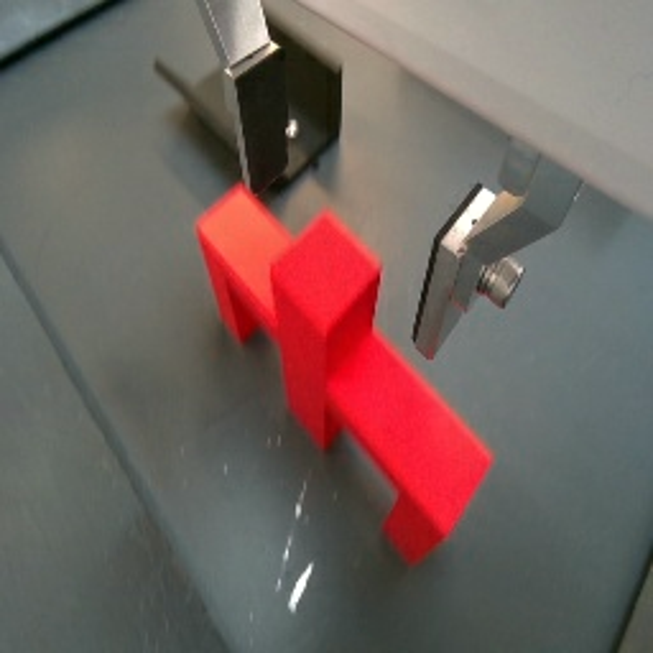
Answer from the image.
Q: distance between the point at [460, 394] and the point at [409, 587] in millimeters?
around 87 mm
I need the actual distance from the point at [644, 455] to the point at [164, 167], not the on-screen one. Measure in millimeters.
around 350 mm
depth of the point at [164, 167]
Measure in millimeters.
around 312 mm
How far is the point at [644, 455] from where the picture was taken in millimeters?
around 221 mm
What is the distance between the camera and the point at [182, 394] in millimeters?
around 238 mm
Give me the direct distance from the point at [139, 274] to the point at [182, 394]. Measure in millimeters.
around 79 mm
Is the point at [460, 394] nearer to the point the photo was taken from than the point at [246, 281]? True or false?
false
